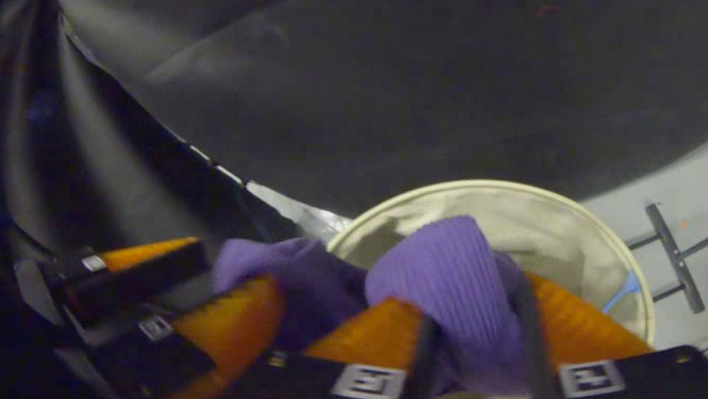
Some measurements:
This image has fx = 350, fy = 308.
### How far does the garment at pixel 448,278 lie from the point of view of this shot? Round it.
The depth is 0.13 m.

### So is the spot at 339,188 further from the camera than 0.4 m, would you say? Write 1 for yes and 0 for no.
1

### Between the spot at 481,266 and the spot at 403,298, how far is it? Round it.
I get 0.04 m.

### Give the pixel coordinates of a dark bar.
673,272

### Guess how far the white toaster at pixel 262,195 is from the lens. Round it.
I can't find the white toaster in this picture.

